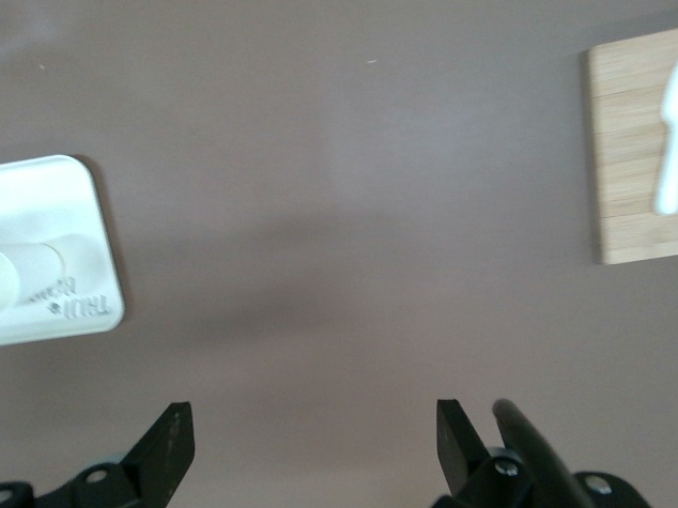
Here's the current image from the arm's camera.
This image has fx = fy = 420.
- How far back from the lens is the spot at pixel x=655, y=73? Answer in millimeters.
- ~430 millimeters.
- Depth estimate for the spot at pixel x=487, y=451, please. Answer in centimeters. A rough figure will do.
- ~11 centimeters.
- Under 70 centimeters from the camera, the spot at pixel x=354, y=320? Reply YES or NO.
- YES.
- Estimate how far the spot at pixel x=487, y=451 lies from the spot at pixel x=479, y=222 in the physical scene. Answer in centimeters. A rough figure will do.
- ~40 centimeters.
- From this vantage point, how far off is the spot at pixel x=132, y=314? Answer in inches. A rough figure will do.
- ~21 inches.
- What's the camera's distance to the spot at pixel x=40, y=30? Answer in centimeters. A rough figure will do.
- ~47 centimeters.
